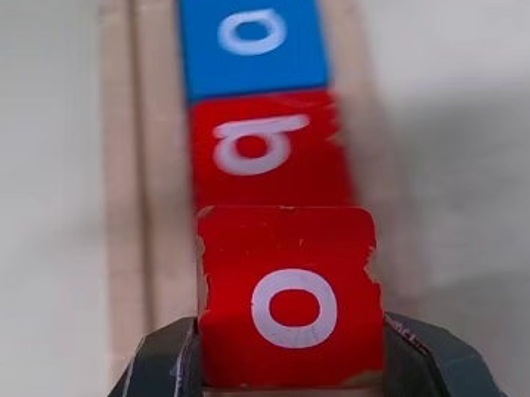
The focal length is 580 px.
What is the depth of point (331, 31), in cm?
13.6
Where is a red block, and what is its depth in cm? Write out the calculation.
Pixel: (291, 315)
Edge pixels: (290, 208), (290, 387)
Apparent size = 387 - 208 = 179 px
Physical size: about 3.2 cm
Distance from the camera = focal length * physical size / apparent size = 580 * 3.2 / 179 = 10.4 cm
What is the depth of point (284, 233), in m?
0.10
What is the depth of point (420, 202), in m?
0.12
